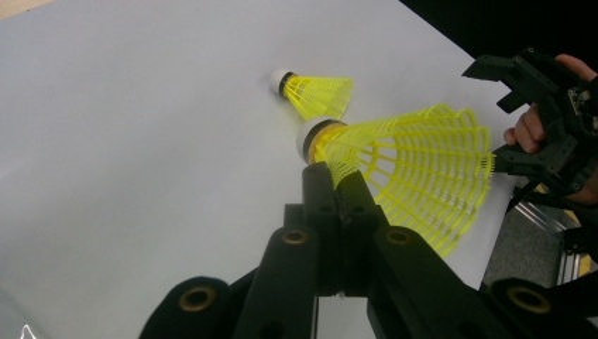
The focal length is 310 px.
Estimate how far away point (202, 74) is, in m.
0.311
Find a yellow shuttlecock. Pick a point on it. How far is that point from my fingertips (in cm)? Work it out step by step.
Where the fingertips would meet: pixel (325, 189), depth ~ 11.4 cm
Yellow shuttlecock: pixel (318, 95), depth ~ 28.2 cm
Forward = object depth - fingertip depth = 28.2 - 11.4 = 16.8 cm
Right of the fingertips ~ 0.7 cm
Down from the fingertips ~ -7.6 cm
Total distance = sqrt(forward**2 + right**2 + down**2) = sqrt(16.8**2 + 0.7**2 + (-7.6)**2) = 18.5 cm
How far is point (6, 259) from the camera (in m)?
0.204
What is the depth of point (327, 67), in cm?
36.9
